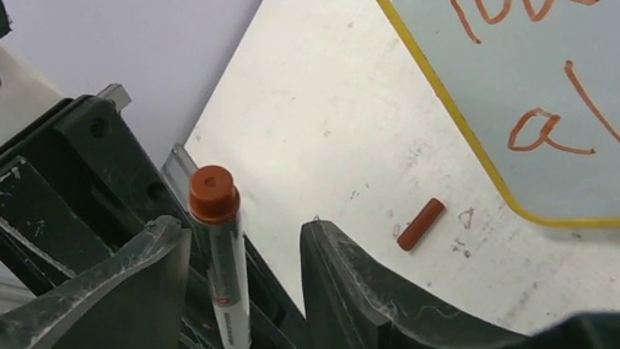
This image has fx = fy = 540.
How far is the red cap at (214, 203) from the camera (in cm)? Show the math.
Physical size ≈ 1.1 cm
Opposite edges: (214, 166), (214, 224)
Size in pixels = 224 - 166 = 58 px
Depth = focal length · physical size / size in pixels = 540 · 1.1 / 58 = 10.2 cm
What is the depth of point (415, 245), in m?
0.38
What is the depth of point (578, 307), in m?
0.28
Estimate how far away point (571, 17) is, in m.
0.21
